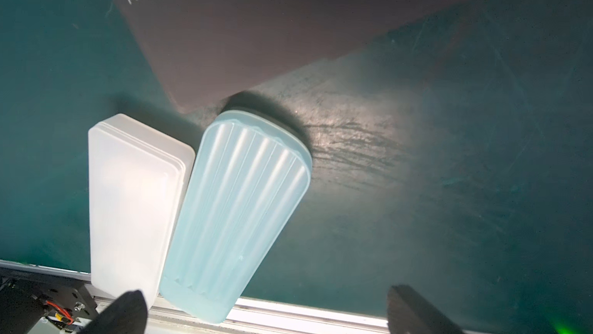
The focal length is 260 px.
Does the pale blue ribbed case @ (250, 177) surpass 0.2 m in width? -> No.
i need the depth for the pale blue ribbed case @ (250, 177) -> 0.171 m.
